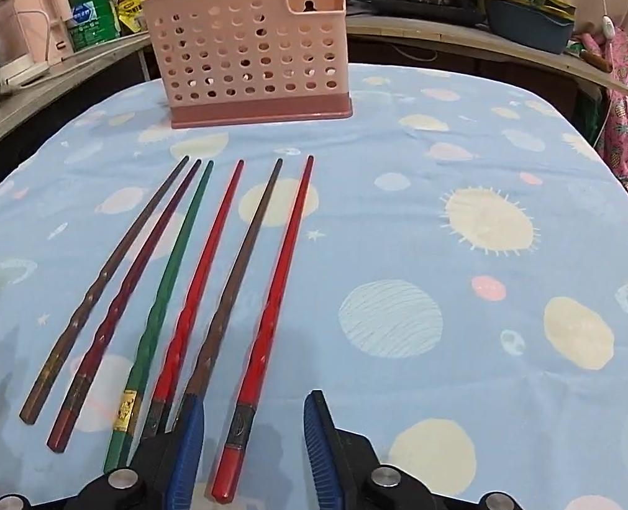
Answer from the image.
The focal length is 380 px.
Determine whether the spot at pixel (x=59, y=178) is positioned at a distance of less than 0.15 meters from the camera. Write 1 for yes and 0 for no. 0
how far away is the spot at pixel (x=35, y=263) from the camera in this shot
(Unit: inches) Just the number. 8.8
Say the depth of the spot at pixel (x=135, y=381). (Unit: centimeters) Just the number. 15.0
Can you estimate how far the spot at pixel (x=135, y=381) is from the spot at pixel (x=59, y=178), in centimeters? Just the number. 27.6
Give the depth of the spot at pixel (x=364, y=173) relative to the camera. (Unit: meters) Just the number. 0.272
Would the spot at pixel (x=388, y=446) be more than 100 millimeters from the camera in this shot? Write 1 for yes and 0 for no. 1
